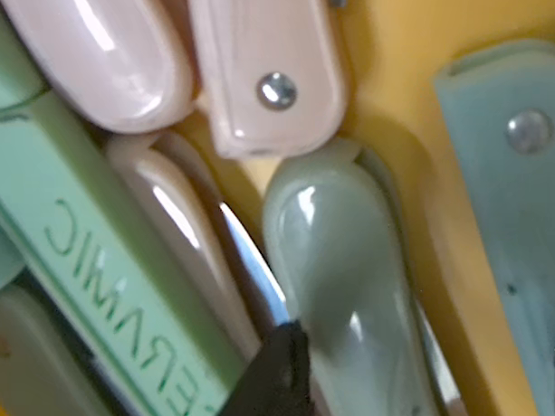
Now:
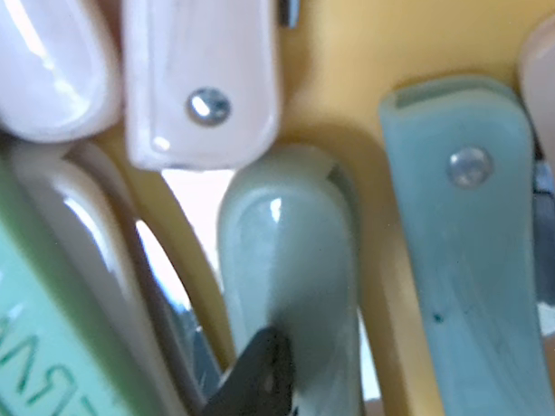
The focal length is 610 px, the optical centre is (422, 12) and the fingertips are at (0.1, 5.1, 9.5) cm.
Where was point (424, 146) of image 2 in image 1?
[480, 113]
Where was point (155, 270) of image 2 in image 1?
[240, 250]
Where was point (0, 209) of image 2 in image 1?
[96, 194]
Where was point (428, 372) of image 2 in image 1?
[508, 347]
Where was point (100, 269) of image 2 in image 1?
[189, 249]
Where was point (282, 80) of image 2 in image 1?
[341, 59]
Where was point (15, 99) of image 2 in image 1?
[97, 95]
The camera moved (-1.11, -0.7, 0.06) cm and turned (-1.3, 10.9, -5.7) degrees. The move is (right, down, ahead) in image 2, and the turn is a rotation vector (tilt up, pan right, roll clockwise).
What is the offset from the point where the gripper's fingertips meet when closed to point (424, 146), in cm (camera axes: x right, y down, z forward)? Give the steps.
Same point in image 1: (480, 113)
Lens distortion: small
Without the rotation = (480, 113) rotated by (1.3, -10.9, 5.7) degrees = (354, 98)
Shift in x = 354 - 424 = -70 px
Pixels from centre = 354 - 422 = -68 px
Depth = (focal length * move right - pixels from centre * move ahead) / shift = (610 * (-1.11) - (-68) * 0.06) / (-70) = (-677.1 - (-4.08)) / (-70) = -673.02 / (-70) = 9.6 cm
Right of the camera = (x - centre x) * depth / focal length = (424 - 422) * 9.6 / 610 = 0.0 cm
Down from the camera = (y - centre y) * depth / focal length = (146 - 12) * 9.6 / 610 = 2.1 cm
Offset = (right, down, depth) - fingertips = (0.0, 2.1, 9.6) - (0.1, 5.1, 9.5) = (-0.1, -3.0, 0.1) cm
Is that point where the fingertips would close? no
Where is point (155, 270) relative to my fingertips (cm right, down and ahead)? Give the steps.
Same point in image 1: (240, 250)
Lens distortion: small
Without the rotation = (240, 250) rotated by (1.3, -10.9, 5.7) degrees = (82, 227)
Shift in x = 82 - 155 = -73 px
Pixels from centre = 82 - 422 = -340 px
Depth = (focal length * move right - pixels from centre * move ahead) / shift = (610 * (-1.11) - (-340) * 0.06) / (-73) = (-677.1 - (-20.4)) / (-73) = -656.7 / (-73) = 9.0 cm
Right of the camera ≈ -4.0 cm
Down from the camera ≈ 3.6 cm
Offset = (right, down, depth) - fingertips = (-4.0, 3.6, 9.0) - (0.1, 5.1, 9.5) = (-4.1, -1.5, -0.5) cm
Is that point where the fingertips would close? maybe
